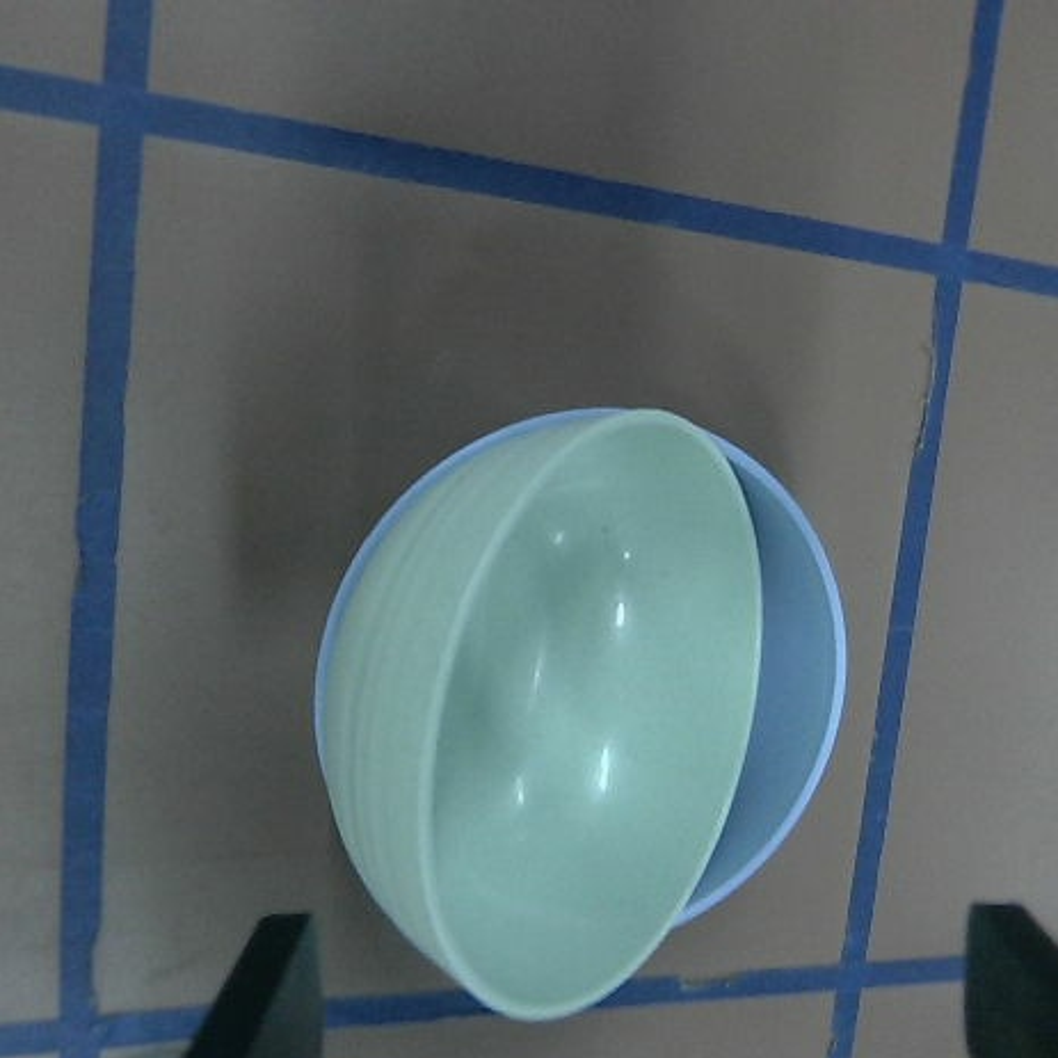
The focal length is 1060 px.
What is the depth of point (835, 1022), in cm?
36.0
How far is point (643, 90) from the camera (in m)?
0.293
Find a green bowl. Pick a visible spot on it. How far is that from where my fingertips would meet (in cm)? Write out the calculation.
Where the fingertips would meet: pixel (634, 932), depth ≈ 16.0 cm
Green bowl: pixel (542, 668), depth ≈ 29.9 cm
Forward = object depth - fingertip depth = 29.9 - 16.0 = 13.9 cm
Right of the fingertips ≈ -1.5 cm
Down from the fingertips ≈ -2.5 cm
Total distance = √(forward² + right² + down²) = √(13.9² + (-1.5)² + (-2.5)²) = 14.2 cm
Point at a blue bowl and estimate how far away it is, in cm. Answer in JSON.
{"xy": [803, 656], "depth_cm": 28.0}
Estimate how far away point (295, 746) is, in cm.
29.0
